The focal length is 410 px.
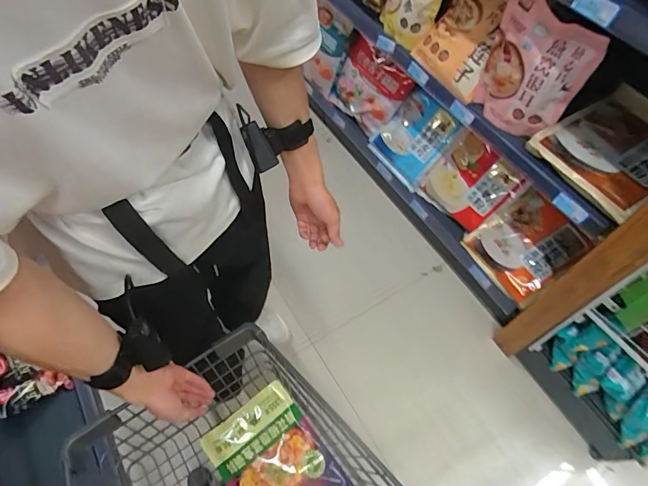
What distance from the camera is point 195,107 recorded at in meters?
0.446

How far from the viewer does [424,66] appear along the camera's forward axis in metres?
1.294

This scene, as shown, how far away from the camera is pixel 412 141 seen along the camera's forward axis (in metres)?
1.592

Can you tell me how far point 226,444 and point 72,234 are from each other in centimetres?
55.0

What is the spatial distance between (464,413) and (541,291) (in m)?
0.510

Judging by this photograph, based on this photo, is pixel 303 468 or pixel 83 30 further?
pixel 303 468

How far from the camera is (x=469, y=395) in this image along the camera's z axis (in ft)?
4.658

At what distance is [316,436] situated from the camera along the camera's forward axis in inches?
33.99

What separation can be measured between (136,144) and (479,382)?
1.384 meters

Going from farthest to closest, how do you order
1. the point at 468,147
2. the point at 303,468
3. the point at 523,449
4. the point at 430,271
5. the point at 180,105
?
the point at 430,271, the point at 468,147, the point at 523,449, the point at 303,468, the point at 180,105

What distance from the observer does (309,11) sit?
17.79 inches

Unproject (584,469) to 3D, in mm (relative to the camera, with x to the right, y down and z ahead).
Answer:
(816, 706, 1289)

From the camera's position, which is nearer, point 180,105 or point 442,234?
point 180,105

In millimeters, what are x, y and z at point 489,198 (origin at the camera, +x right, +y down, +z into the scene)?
(568, -153, 1415)

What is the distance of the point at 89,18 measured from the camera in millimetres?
265

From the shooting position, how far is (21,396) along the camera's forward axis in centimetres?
112.7

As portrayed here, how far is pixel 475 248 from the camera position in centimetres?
142.8

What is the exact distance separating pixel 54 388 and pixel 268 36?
1.205 m

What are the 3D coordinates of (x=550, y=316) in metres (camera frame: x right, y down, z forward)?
(0.616, 0.200, 1.118)

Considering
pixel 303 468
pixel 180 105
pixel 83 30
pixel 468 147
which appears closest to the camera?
pixel 83 30

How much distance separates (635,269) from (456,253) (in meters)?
0.636

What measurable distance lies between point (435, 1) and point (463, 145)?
46.6 cm

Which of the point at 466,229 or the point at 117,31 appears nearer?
the point at 117,31
